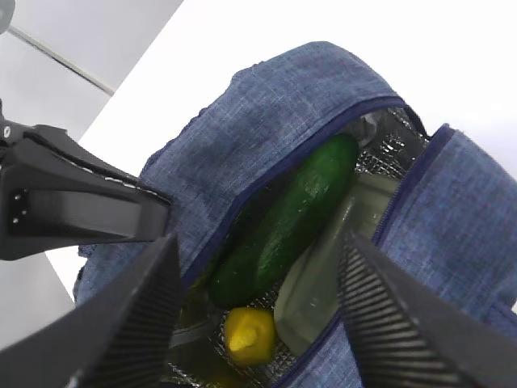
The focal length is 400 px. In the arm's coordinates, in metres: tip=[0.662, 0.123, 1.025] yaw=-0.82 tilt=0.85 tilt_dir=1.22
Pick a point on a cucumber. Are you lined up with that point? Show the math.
Cucumber: at (283, 222)
Going straight down, the gripper lands at: (384, 288)
Gap right in the picture ≈ -0.027 m
Gap up in the picture ≈ 0.031 m
Picture right, in the arm's axes = (cos(yaw), sin(yaw)) = (cos(-0.82), sin(-0.82)) = (0.682, -0.731)
Picture up, in the arm's axes = (-sin(yaw), cos(yaw)) = (0.731, 0.682)
Move = gap right * picture right + gap up * picture up = -0.027 * (0.682, -0.731) + 0.031 * (0.731, 0.682) = (0.004, 0.041) m
Goal = tip + move = (0.662, 0.123) + (0.004, 0.041) = (0.666, 0.164) m
Length of the move = sqrt(0.004^2 + 0.041^2) = 0.041 m
Lined up (within 0.02 m)? 0.041 >= 0.02, so no
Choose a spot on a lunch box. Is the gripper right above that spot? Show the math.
Lunch box: at (323, 271)
Going straight down, the gripper lands at: (384, 288)
Gap right in the picture ≈ -0.013 m
Gap up in the picture ≈ 0.005 m
Picture right, in the arm's axes = (cos(yaw), sin(yaw)) = (cos(-0.82), sin(-0.82)) = (0.682, -0.731)
Picture up, in the arm's axes = (-sin(yaw), cos(yaw)) = (0.731, 0.682)
Move = gap right * picture right + gap up * picture up = -0.013 * (0.682, -0.731) + 0.005 * (0.731, 0.682) = (-0.005, 0.013) m
Goal = tip + move = (0.662, 0.123) + (-0.005, 0.013) = (0.657, 0.136) m
Length of the move = sqrt((-0.005)^2 + 0.013^2) = 0.014 m
Lined up (within 0.02 m)? 0.014 < 0.02, so yes
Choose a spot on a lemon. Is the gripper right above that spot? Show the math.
Lemon: at (244, 333)
Going straight down, the gripper lands at: (384, 288)
Gap right in the picture ≈ -0.064 m
Gap up in the picture ≈ -0.028 m
Picture right, in the arm's axes = (cos(yaw), sin(yaw)) = (cos(-0.82), sin(-0.82)) = (0.682, -0.731)
Picture up, in the arm's axes = (-sin(yaw), cos(yaw)) = (0.731, 0.682)
Move = gap right * picture right + gap up * picture up = -0.064 * (0.682, -0.731) + (-0.028) * (0.731, 0.682) = (-0.064, 0.028) m
Goal = tip + move = (0.662, 0.123) + (-0.064, 0.028) = (0.598, 0.151) m
Length of the move = sqrt((-0.064)^2 + 0.028^2) = 0.070 m
Lined up (within 0.02 m)? 0.070 >= 0.02, so no
